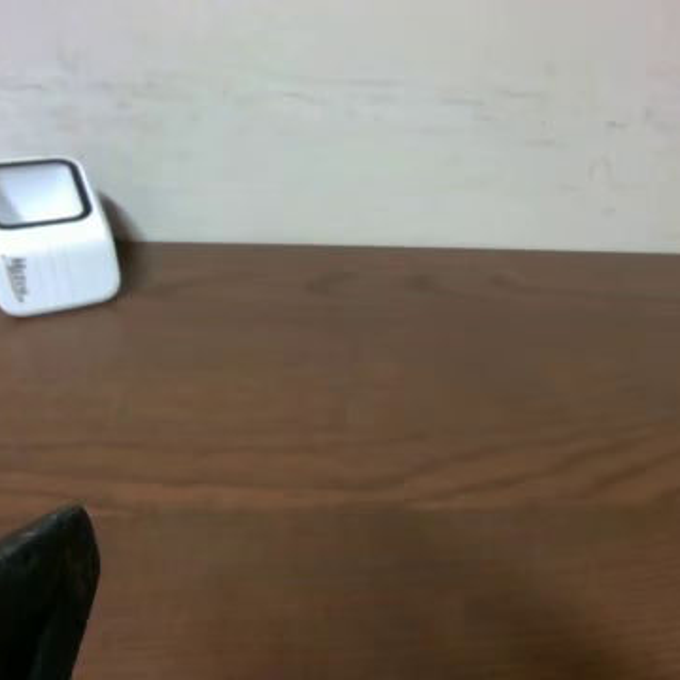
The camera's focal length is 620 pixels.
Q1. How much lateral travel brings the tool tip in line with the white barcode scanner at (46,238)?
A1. Close to 259 mm left.

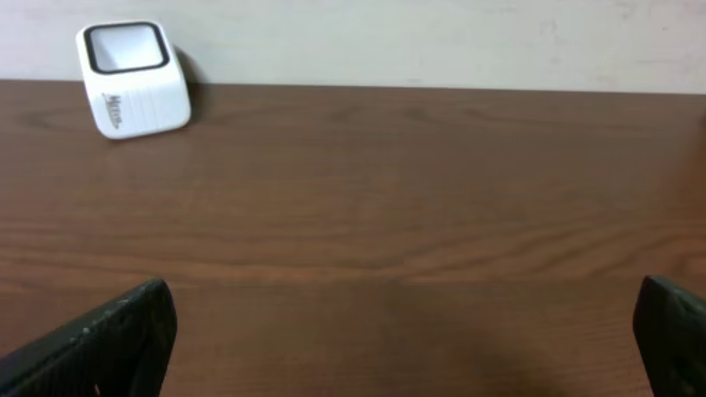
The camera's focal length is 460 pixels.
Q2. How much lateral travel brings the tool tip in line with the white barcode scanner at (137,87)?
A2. Close to 258 mm left.

